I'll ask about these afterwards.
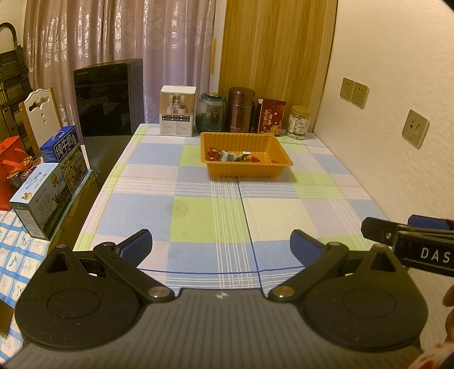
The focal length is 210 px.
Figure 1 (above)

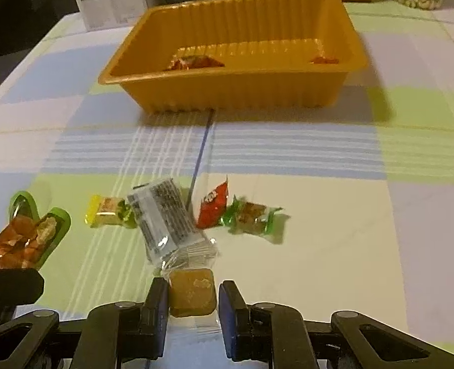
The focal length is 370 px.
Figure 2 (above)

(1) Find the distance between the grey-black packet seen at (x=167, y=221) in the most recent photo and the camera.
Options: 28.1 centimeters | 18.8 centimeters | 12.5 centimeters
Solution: 28.1 centimeters
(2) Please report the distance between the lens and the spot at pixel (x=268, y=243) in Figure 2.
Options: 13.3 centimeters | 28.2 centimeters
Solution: 28.2 centimeters
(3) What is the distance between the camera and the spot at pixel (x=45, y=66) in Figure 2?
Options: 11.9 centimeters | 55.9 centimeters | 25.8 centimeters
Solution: 55.9 centimeters
